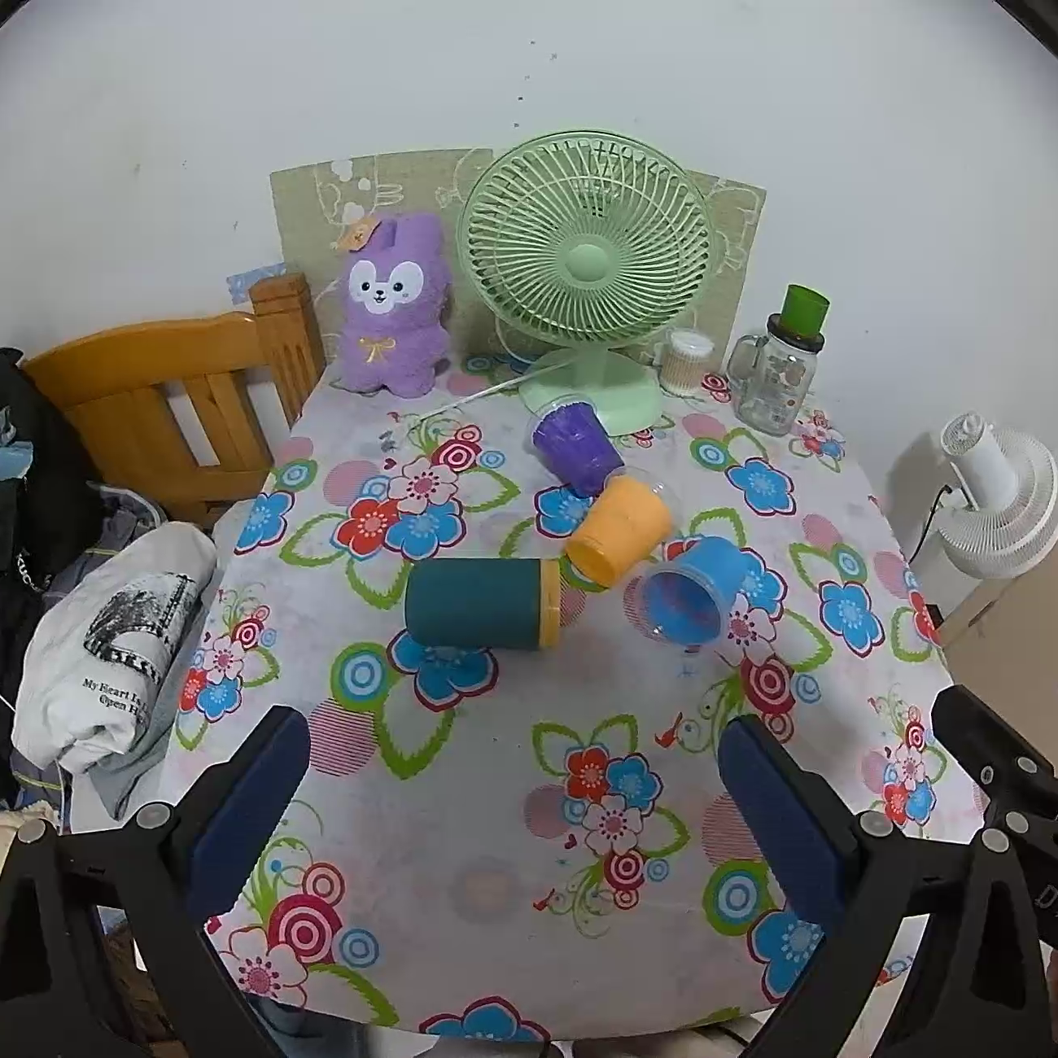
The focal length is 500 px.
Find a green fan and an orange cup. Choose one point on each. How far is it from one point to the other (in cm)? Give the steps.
Green fan: pixel (588, 245), depth ≈ 33.4 cm
Orange cup: pixel (621, 530), depth ≈ 38.5 cm
Difference across the image ≈ 22.7 cm
Depth difference = 38.5 - 33.4 = 5.1 cm
Straight-line distance = sqrt(difference across the image^2 + depth difference^2) = sqrt(22.7^2 + 5.1^2) = 23.3 cm
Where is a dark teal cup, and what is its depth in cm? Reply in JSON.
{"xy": [478, 603], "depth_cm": 34.8}
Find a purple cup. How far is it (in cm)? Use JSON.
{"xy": [576, 440], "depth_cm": 44.9}
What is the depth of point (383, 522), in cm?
45.9
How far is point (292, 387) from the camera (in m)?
0.63
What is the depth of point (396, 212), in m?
0.48
